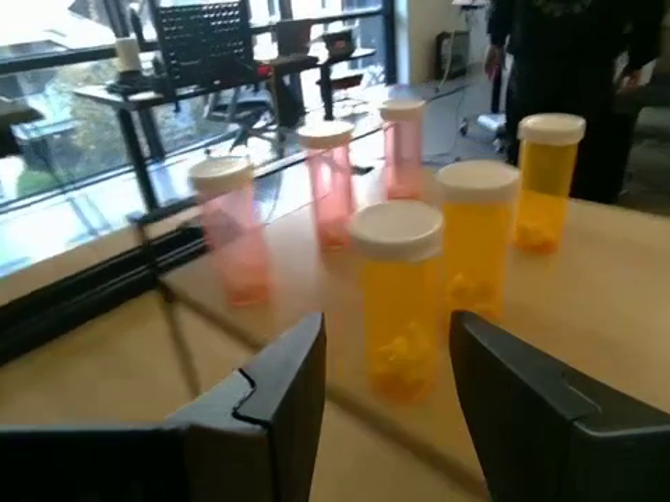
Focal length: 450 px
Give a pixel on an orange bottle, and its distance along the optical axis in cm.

<399, 299>, 13cm

